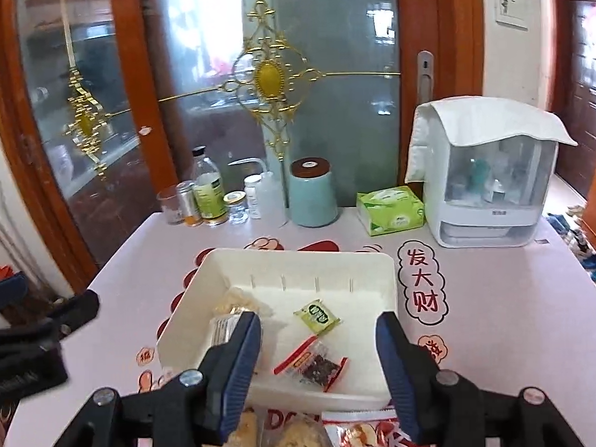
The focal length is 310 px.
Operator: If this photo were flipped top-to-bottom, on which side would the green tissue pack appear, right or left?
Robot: right
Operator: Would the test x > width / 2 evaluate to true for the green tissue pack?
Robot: yes
